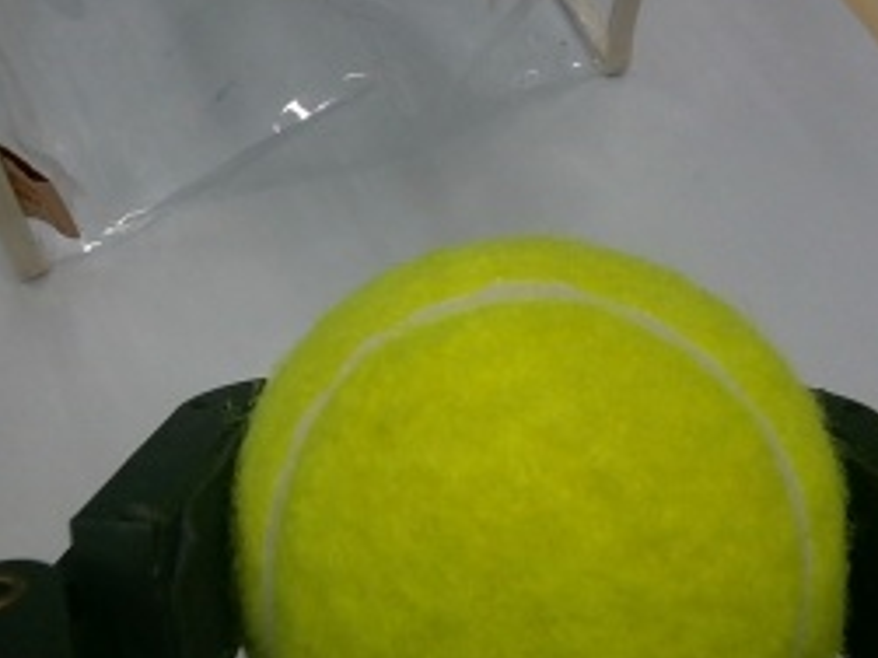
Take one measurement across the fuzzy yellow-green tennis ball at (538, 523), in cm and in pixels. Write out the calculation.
Physical span ~ 5.7 cm
Edge pixels: (239, 523), (841, 523)
Apparent span = 841 - 239 = 602 px
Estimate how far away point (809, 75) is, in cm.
31.0
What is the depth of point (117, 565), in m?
0.066
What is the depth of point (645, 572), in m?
0.062
